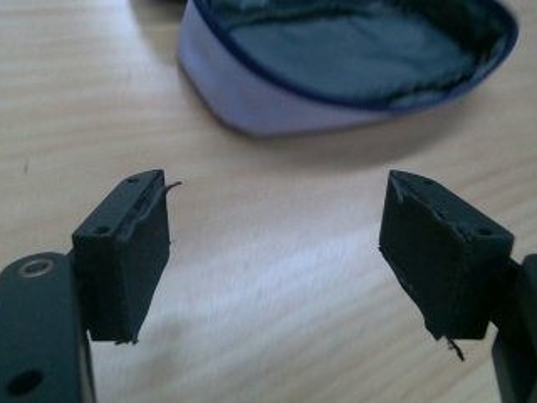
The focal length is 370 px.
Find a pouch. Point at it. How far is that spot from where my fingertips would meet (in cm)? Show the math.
Where the fingertips would meet: at (269, 185), depth ≈ 10.8 cm
Pouch: at (299, 66), depth ≈ 22.9 cm
Ahead = object depth − fingertip depth = 22.9 − 10.8 = 12.1 cm
Right of the fingertips ≈ 2.4 cm
Down from the fingertips ≈ -8.1 cm
Distance = √(ahead² + right² + down²) = √(12.1² + 2.4² + (-8.1)²) = 14.8 cm
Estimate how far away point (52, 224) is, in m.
0.155
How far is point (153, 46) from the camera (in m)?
0.230
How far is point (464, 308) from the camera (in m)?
0.076
